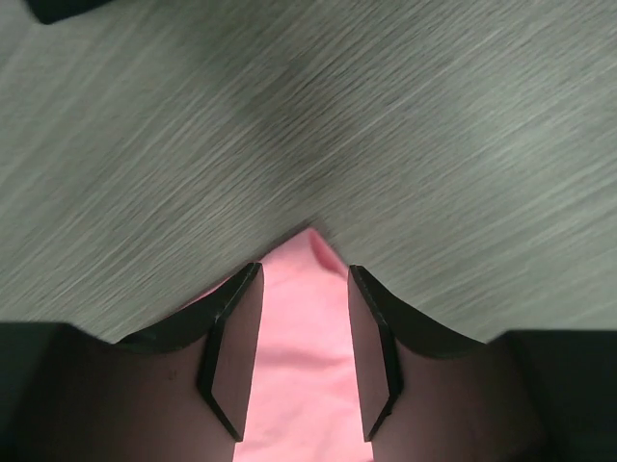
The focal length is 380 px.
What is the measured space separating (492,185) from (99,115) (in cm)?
19.0

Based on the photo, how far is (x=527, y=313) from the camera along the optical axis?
0.625 ft

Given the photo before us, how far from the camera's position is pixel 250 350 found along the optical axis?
0.402 feet

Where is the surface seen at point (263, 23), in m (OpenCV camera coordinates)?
(-0.020, -0.088, 0.159)

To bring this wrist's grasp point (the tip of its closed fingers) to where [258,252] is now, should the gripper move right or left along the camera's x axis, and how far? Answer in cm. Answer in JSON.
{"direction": "left", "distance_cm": 2.4}

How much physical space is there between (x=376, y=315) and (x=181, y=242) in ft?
0.459

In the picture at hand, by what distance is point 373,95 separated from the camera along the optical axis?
0.534 ft

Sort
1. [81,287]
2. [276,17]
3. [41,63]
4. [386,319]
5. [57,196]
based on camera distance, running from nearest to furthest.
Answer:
[386,319] < [276,17] < [41,63] < [57,196] < [81,287]

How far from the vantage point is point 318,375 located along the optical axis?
223mm

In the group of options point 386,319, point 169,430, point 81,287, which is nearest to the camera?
point 169,430

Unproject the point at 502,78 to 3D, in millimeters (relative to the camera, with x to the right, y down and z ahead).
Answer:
(79, -63, 154)

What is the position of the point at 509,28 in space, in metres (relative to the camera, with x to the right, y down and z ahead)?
(0.078, -0.080, 0.147)

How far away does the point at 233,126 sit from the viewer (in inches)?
6.95

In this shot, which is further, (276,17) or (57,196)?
(57,196)

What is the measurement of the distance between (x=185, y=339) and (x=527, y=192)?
0.522 ft

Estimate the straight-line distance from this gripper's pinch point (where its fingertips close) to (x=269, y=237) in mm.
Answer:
51

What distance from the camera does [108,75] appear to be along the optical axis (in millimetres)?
176

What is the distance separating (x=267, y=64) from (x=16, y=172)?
0.152m

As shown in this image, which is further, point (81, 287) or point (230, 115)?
point (81, 287)

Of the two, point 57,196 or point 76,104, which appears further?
point 57,196

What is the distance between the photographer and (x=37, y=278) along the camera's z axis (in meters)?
0.228

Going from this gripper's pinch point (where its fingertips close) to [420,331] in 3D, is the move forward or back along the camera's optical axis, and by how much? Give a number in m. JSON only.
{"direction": "back", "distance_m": 0.066}

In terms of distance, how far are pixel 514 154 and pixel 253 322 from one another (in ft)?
0.431

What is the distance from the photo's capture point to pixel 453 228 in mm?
180

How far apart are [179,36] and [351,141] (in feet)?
0.292

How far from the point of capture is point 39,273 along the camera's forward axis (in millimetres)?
227

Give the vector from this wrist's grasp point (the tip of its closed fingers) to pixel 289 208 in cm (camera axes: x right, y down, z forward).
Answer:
(-0.7, -2.9, 3.8)
